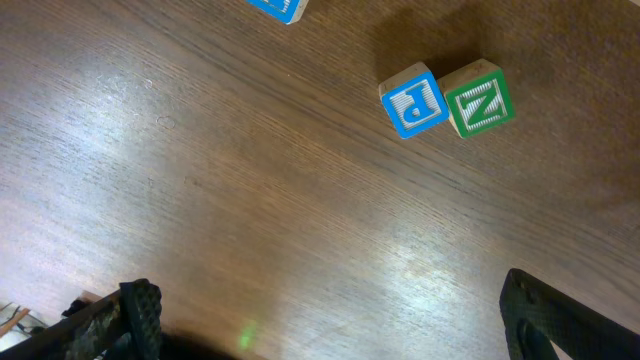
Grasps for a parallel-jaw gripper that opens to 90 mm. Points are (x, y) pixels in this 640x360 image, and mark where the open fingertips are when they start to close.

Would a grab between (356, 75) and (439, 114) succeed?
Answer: No

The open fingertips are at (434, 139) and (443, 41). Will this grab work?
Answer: Yes

